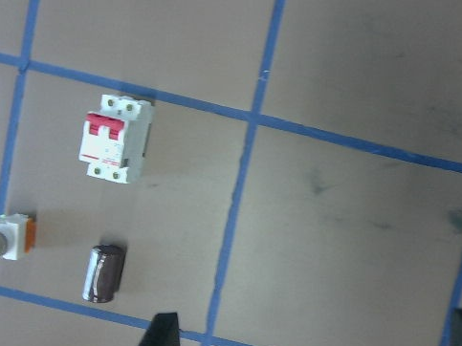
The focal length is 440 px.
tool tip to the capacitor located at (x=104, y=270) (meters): 0.346
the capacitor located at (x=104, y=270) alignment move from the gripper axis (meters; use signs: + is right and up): [-0.186, -0.082]
